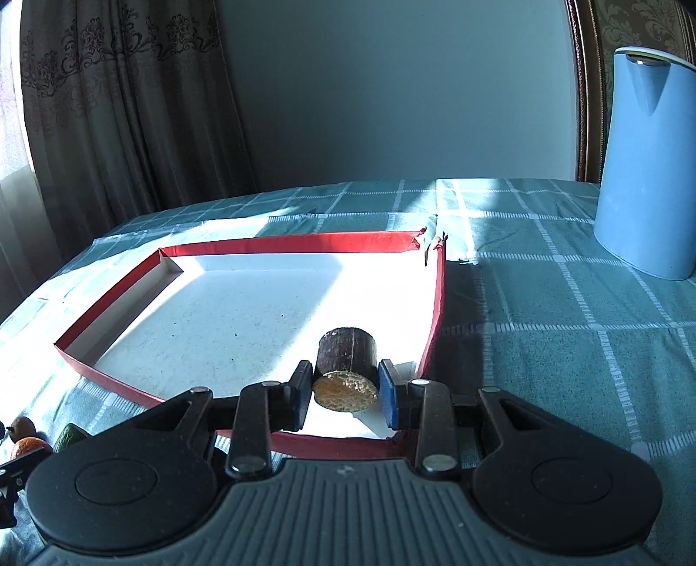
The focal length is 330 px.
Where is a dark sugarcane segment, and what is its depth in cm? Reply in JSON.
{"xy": [346, 382], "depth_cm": 13.1}
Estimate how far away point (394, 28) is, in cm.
74.6
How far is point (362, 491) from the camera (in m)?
0.050
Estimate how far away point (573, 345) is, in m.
0.178
